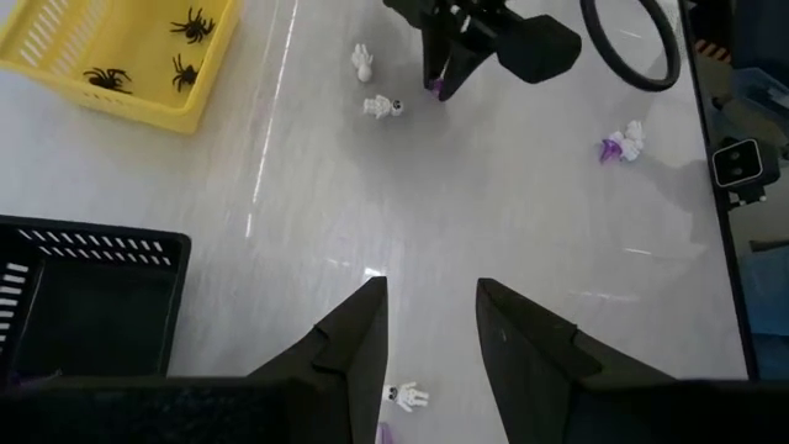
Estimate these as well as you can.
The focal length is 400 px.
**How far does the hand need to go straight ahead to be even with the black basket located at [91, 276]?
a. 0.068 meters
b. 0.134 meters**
b

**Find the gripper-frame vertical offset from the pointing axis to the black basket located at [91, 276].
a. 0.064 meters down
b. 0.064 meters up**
a

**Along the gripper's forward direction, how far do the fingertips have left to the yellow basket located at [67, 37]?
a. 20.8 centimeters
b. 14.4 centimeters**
a

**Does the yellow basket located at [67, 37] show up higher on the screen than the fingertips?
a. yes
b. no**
a

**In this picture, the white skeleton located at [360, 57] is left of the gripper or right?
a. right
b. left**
b

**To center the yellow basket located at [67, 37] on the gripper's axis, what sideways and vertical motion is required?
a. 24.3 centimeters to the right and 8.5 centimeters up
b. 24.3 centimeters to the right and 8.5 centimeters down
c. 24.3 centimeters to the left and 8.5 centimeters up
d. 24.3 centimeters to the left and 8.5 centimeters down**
c

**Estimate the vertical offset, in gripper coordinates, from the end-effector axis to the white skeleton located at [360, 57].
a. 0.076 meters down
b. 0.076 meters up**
b

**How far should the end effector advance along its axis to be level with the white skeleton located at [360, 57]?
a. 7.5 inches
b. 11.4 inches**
b

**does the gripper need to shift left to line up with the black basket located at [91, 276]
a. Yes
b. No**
a

